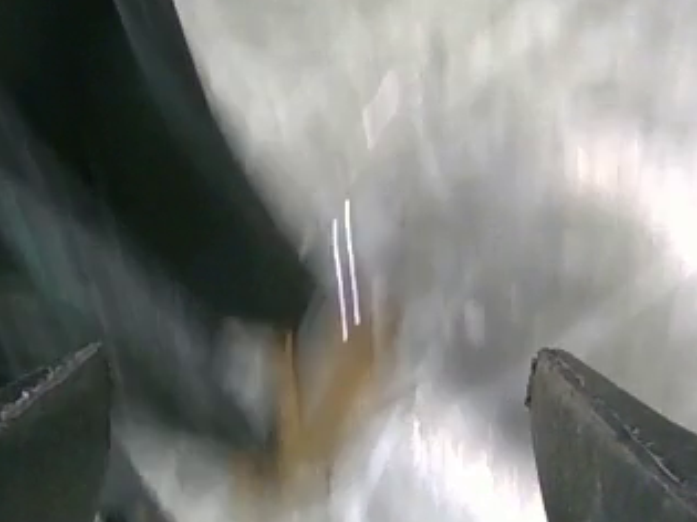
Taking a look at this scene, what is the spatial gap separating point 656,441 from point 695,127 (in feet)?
0.579

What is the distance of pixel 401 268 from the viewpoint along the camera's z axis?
30.3 cm

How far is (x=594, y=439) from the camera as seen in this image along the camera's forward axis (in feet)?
0.359

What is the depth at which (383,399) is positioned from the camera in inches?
11.57

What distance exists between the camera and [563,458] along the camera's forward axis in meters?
0.126

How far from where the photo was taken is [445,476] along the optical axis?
27.2 cm

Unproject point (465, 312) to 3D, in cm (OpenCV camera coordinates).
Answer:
(3.8, 1.7, 28.3)

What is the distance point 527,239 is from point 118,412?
0.511ft

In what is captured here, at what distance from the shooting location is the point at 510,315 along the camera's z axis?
273 mm

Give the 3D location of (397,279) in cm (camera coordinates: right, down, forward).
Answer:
(1.7, 0.7, 30.3)

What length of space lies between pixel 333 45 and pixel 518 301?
141 mm

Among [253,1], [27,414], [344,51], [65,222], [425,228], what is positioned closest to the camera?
[27,414]

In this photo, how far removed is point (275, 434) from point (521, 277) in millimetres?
144

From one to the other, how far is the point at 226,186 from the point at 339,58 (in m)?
0.177

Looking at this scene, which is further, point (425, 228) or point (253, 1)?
point (253, 1)

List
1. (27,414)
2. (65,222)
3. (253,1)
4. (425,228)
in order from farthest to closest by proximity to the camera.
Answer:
1. (253,1)
2. (425,228)
3. (65,222)
4. (27,414)

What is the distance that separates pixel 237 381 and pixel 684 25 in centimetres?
19.1

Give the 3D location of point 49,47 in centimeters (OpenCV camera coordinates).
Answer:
(-6.6, -4.7, 19.2)

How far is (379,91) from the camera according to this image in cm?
33.0

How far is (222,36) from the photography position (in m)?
0.396

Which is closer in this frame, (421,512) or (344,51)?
(421,512)

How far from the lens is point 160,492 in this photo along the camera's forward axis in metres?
0.345

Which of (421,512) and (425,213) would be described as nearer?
(421,512)
